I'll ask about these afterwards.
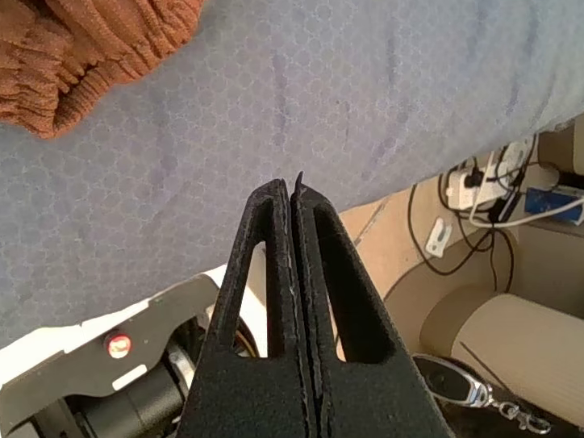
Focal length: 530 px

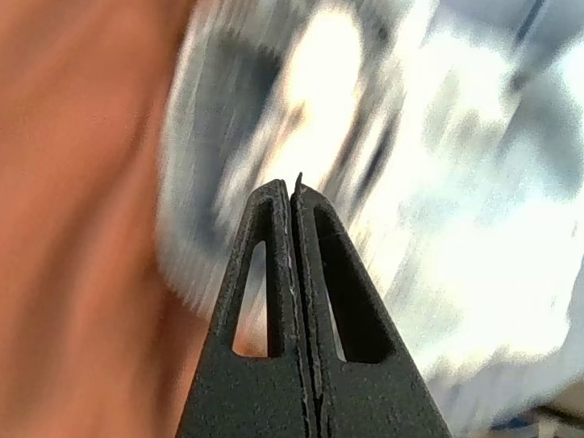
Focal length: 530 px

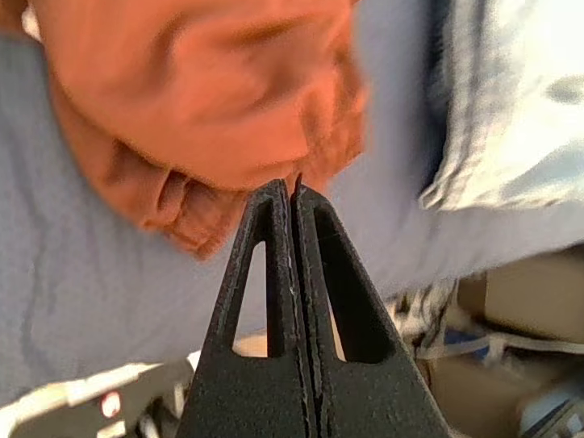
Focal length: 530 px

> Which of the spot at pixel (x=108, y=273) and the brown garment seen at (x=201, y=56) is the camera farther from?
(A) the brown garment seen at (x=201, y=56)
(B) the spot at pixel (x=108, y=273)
(B) the spot at pixel (x=108, y=273)
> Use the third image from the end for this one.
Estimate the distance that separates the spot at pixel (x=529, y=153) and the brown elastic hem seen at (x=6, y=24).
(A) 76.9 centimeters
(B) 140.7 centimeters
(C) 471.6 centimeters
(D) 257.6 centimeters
(B) 140.7 centimeters
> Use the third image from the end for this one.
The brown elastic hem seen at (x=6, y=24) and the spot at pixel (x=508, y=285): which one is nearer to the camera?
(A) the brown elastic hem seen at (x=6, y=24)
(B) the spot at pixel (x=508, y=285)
(A) the brown elastic hem seen at (x=6, y=24)
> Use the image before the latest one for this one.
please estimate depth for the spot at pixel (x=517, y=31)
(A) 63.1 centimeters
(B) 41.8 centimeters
(B) 41.8 centimeters
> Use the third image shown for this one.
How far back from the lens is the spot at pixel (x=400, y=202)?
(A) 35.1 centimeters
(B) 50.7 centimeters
(B) 50.7 centimeters
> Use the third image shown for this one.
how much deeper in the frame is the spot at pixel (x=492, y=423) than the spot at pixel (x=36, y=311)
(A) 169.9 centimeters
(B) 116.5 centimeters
(B) 116.5 centimeters
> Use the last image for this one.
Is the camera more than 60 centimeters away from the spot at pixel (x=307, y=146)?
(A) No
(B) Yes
(A) No
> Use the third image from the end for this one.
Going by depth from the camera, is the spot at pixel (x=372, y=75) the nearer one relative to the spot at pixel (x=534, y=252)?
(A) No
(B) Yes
(B) Yes
